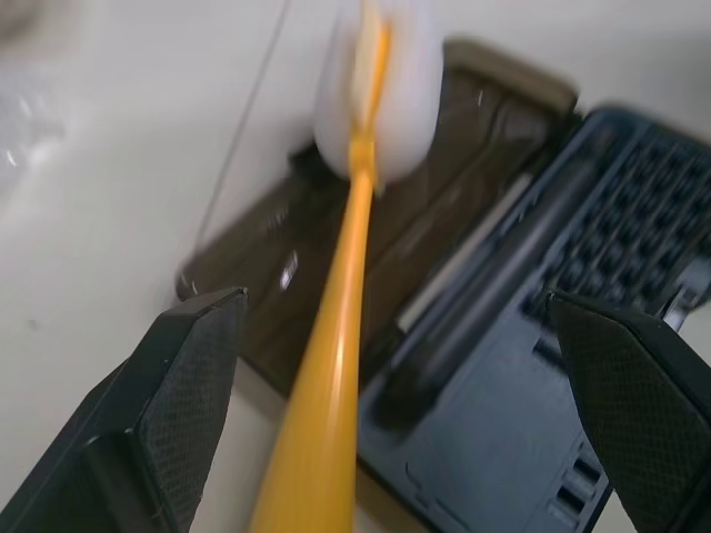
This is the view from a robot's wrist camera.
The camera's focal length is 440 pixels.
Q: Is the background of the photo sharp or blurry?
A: It's blurry.
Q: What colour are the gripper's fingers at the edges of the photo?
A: The gripper's fingers are black.
Q: What distance is pixel (x=654, y=133) from the camera at? Answer in inches. A rough figure will do. Number only.
A: 8
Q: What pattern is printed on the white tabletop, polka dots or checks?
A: Neither, the tabletop is plain.
Q: Is it pixel (x=238, y=147) or the spot near (x=334, y=366) that's closer to the camera?
A: spot near (x=334, y=366)
